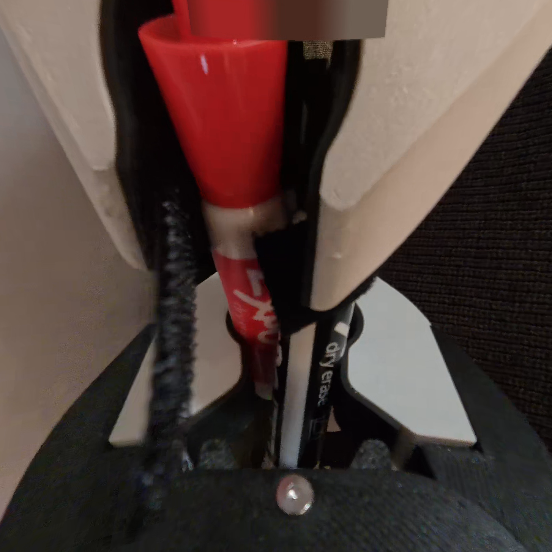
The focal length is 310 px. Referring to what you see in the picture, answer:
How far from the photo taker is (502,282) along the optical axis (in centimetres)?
15.4

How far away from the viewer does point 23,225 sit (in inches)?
4.69

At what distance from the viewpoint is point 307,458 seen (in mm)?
93

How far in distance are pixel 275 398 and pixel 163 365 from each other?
0.108 ft

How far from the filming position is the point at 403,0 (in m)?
0.031

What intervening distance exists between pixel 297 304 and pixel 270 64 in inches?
1.50

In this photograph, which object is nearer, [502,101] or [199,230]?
[502,101]

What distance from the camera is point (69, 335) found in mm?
133

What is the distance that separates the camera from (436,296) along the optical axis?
0.170 metres

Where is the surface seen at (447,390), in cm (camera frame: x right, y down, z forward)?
(4.1, 2.7, 6.8)

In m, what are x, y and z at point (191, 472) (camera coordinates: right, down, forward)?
(-0.014, 0.034, 0.053)

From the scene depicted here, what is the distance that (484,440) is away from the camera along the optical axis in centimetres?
5.8

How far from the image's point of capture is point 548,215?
0.485 ft

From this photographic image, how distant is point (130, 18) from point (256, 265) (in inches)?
1.57

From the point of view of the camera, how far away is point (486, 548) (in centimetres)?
4.1

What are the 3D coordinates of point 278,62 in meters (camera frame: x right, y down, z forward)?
(0.001, -0.027, 0.040)

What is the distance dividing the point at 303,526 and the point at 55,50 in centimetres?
7.2

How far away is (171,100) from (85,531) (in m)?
0.065

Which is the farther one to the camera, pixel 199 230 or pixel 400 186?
pixel 199 230

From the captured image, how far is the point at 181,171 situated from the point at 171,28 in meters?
0.019
